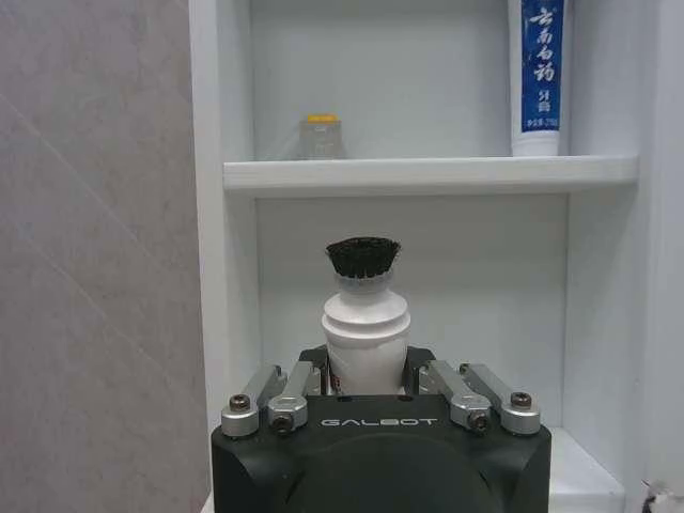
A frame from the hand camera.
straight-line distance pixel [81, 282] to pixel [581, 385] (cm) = 44.3
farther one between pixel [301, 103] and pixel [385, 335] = pixel [301, 103]
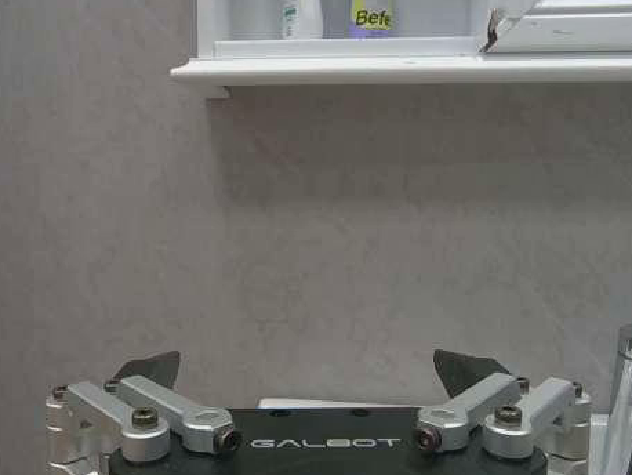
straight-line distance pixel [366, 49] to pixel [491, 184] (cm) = 22.2
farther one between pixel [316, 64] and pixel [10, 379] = pixel [10, 379]
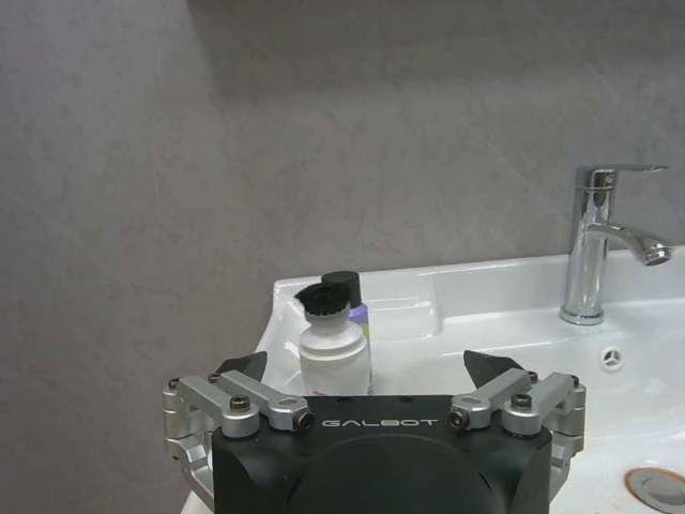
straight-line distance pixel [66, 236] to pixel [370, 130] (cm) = 44.2
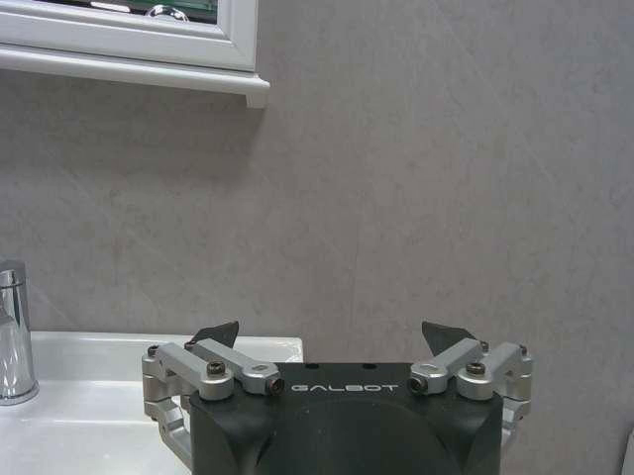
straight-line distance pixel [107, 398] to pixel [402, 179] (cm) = 55.5
